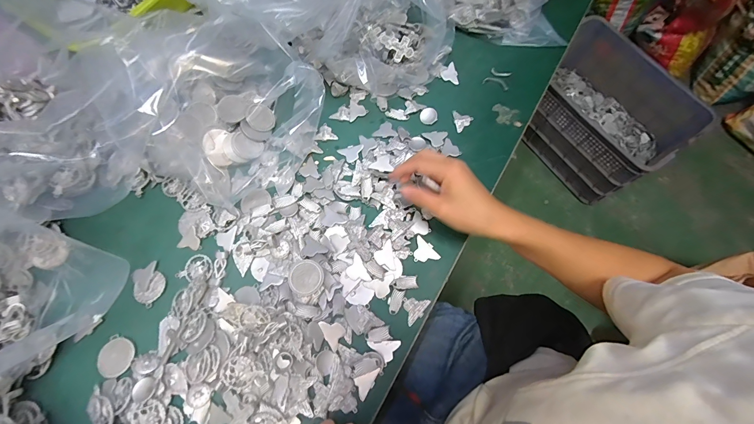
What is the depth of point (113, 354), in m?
0.358
